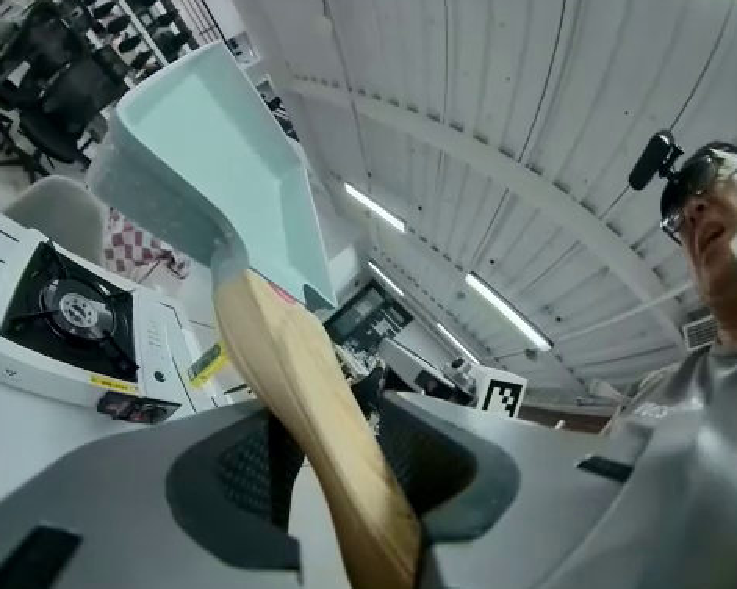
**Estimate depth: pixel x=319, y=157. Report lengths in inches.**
162.4 in

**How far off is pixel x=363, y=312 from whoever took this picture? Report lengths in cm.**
534.5 cm

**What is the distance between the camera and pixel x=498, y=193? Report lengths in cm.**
196.0 cm

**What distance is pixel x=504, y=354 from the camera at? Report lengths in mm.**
4205 mm

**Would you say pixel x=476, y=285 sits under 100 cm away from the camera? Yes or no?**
No

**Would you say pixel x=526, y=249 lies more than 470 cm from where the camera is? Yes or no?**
No

